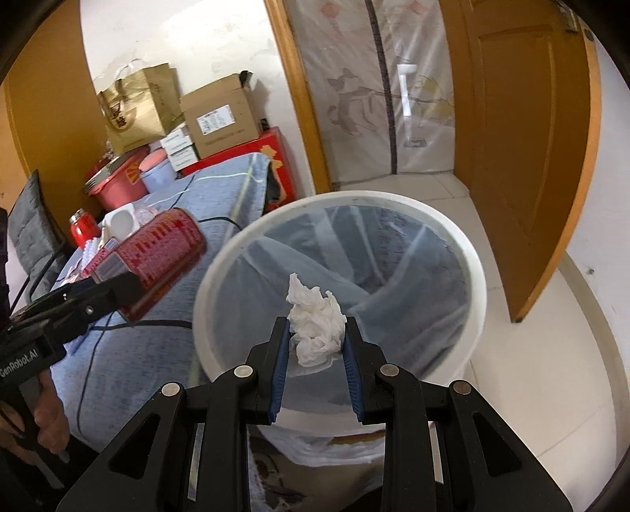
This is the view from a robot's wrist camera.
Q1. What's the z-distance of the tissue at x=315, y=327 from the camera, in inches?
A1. 4.2 in

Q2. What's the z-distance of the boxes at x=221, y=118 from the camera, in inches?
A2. 27.5 in

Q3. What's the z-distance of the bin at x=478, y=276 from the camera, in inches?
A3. 5.8 in

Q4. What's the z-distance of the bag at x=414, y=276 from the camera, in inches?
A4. 10.1 in

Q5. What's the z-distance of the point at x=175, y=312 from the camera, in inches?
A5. 7.7 in

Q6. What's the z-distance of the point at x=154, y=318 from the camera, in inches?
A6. 7.6 in

